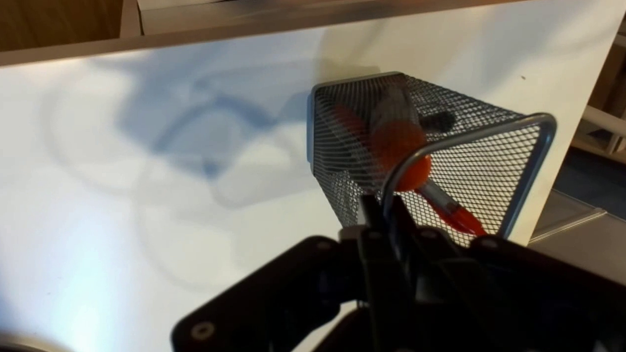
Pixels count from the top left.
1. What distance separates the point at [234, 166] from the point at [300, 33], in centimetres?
10 centimetres
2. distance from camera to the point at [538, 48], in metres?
0.32 metres
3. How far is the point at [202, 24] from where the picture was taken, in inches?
14 inches
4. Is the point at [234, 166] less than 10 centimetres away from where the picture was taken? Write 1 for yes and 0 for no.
0
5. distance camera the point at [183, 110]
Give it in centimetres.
22 centimetres
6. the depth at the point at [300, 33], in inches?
9 inches
